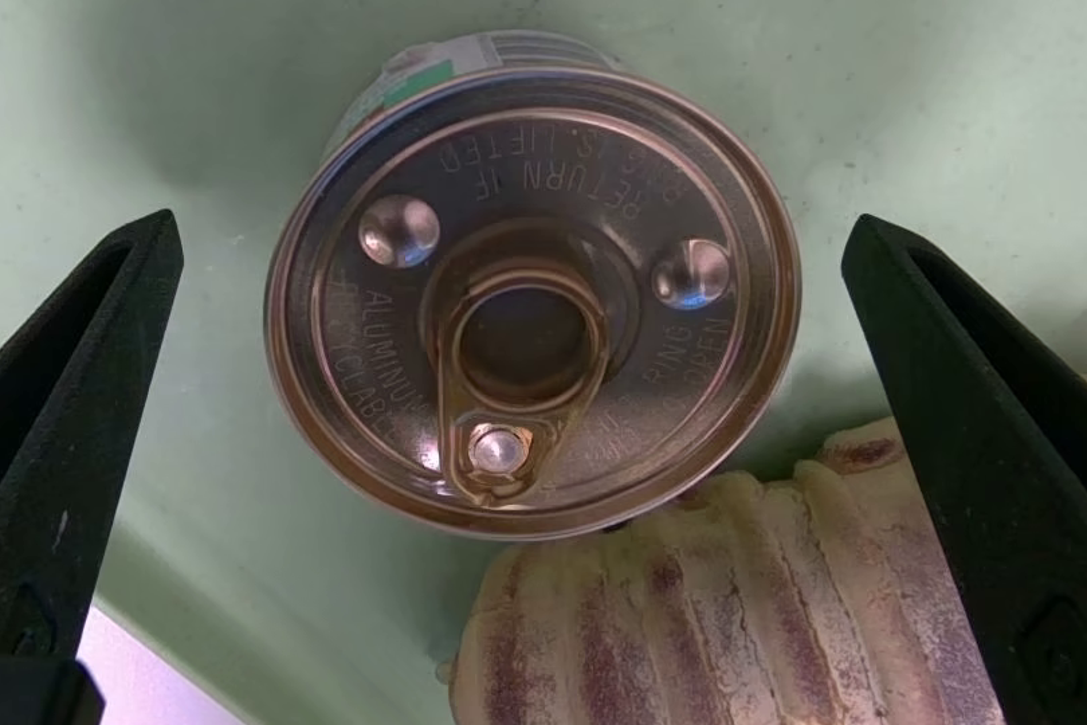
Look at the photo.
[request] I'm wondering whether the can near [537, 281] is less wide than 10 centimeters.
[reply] yes
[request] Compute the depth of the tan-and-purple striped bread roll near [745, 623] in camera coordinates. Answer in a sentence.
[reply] The distance between the lens and the tan-and-purple striped bread roll near [745, 623] is 13.8 centimeters.
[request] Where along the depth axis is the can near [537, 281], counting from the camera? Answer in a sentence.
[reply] The can near [537, 281] appears at a camera distance of 10.4 centimeters.
